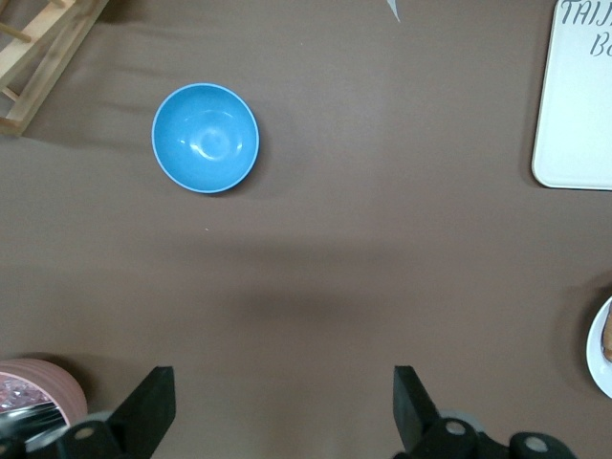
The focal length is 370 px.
**How far forward, along the gripper's axis, is the blue bowl at (x=205, y=133) from the tips of the jaws?
[1] 353 mm [2] 202 mm [3] 116 mm**
1

**The blue bowl at (x=205, y=133) — how much sideways and how much up or down to line up?
[1] right 132 mm, down 168 mm [2] left 132 mm, down 168 mm [3] left 132 mm, up 168 mm [4] right 132 mm, up 168 mm**
3

